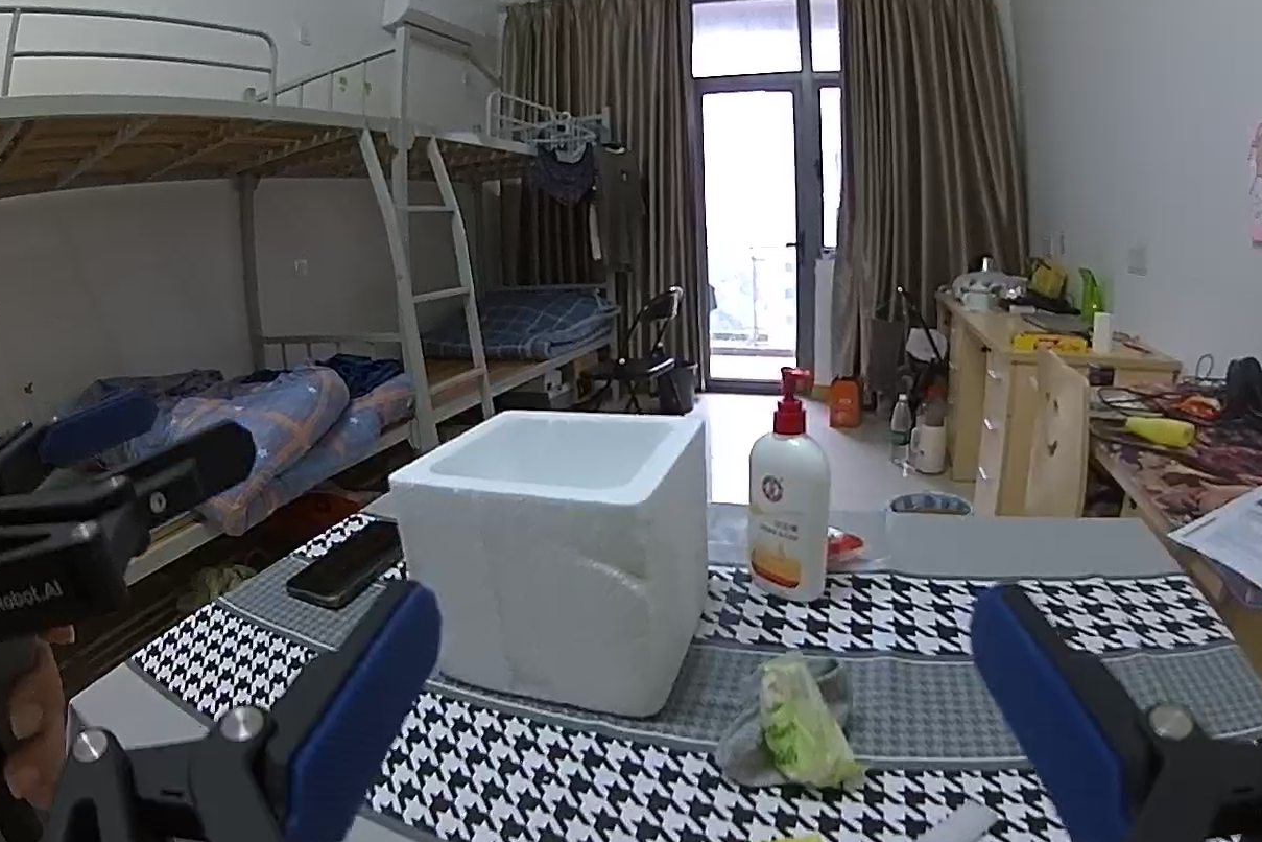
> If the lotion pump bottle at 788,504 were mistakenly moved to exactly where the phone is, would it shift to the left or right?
left
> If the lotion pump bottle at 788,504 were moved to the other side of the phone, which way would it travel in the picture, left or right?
left
